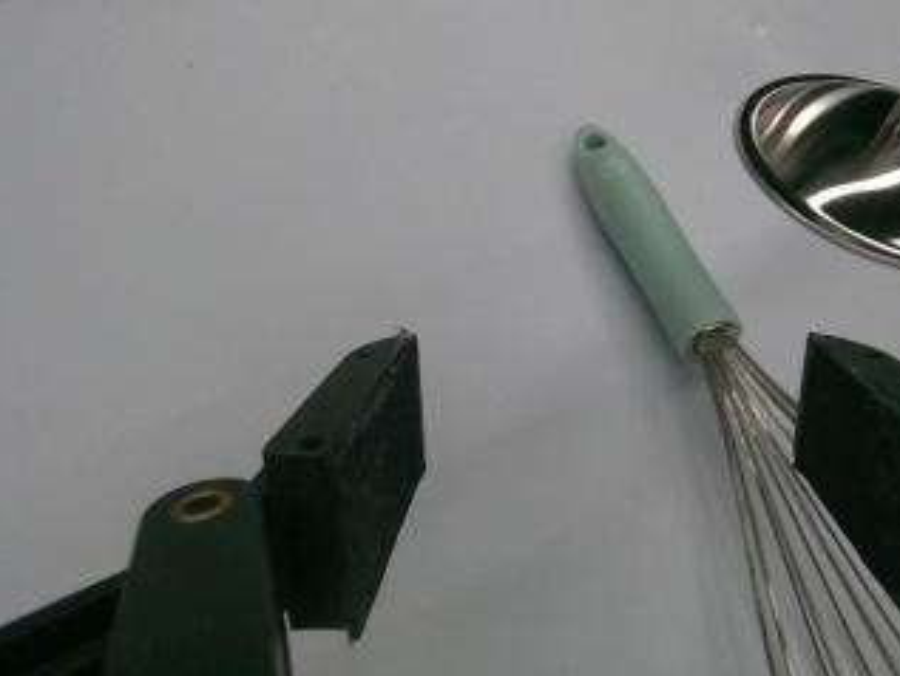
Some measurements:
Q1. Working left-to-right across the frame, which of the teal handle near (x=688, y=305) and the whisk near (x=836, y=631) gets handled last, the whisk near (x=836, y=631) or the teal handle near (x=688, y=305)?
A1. The whisk

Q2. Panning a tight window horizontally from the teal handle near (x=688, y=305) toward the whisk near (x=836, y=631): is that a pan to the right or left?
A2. Right

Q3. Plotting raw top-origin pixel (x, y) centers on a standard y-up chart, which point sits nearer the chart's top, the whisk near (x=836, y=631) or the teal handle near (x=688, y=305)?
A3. The whisk

